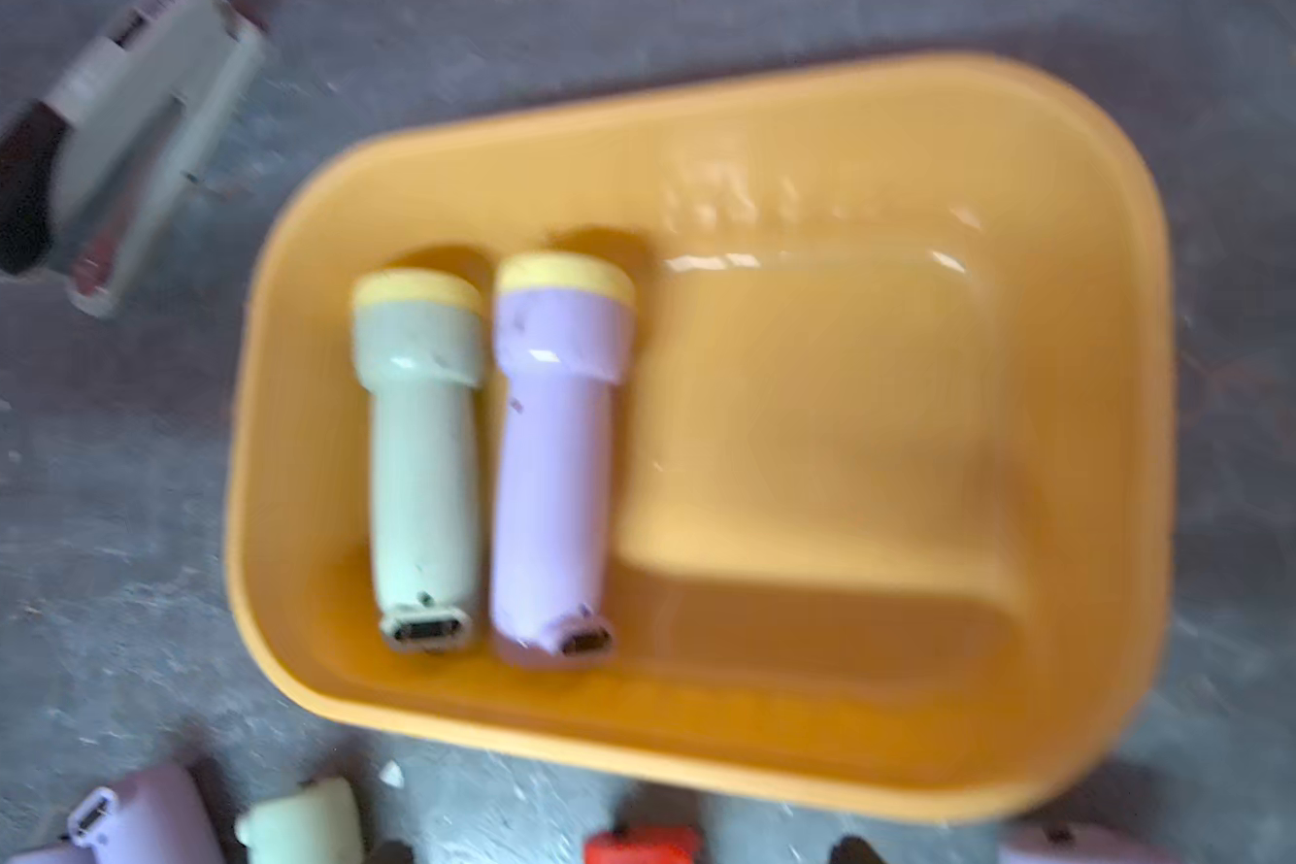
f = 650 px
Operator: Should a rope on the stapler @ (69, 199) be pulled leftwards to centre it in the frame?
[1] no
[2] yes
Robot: [1] no
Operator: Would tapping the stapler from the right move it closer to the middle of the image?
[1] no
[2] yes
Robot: [1] no
